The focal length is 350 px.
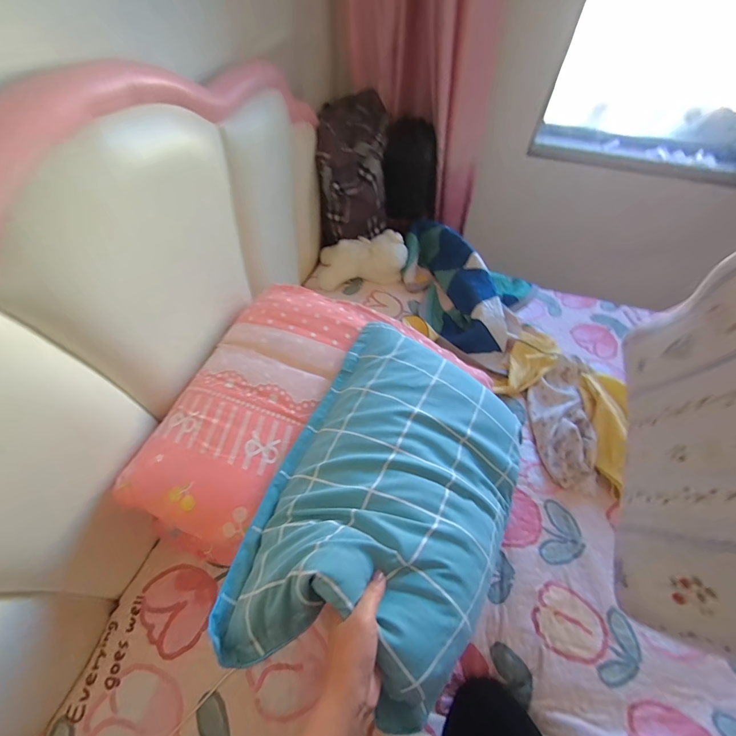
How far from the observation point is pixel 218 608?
16.67 inches

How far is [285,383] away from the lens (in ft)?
2.165

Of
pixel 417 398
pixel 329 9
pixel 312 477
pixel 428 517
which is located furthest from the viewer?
pixel 329 9

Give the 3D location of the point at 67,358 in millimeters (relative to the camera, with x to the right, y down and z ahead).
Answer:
(-419, -14, 493)

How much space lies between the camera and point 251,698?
58.8 cm

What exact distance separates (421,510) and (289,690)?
437 mm

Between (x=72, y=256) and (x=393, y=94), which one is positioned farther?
(x=393, y=94)

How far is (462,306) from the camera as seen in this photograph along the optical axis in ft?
3.533

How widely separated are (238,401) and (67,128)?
0.429 metres

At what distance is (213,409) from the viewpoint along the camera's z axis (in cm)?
62.6

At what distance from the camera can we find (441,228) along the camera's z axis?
1.201 m

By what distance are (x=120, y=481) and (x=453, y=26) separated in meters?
1.384

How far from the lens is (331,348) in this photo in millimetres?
698

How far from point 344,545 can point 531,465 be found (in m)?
0.643

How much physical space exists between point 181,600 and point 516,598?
64.9 cm

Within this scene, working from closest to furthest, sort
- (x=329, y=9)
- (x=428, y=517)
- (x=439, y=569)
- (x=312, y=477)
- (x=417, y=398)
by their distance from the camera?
(x=439, y=569), (x=428, y=517), (x=312, y=477), (x=417, y=398), (x=329, y=9)

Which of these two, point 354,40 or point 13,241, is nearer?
point 13,241

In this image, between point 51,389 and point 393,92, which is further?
point 393,92

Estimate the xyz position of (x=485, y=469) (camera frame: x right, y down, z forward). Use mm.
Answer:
(191, 165, 576)

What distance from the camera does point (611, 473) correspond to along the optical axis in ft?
2.711

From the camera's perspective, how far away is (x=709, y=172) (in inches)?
53.28

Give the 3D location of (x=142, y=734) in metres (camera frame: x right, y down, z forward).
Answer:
(-0.356, 0.577, 0.558)

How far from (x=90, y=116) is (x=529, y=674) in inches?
43.86
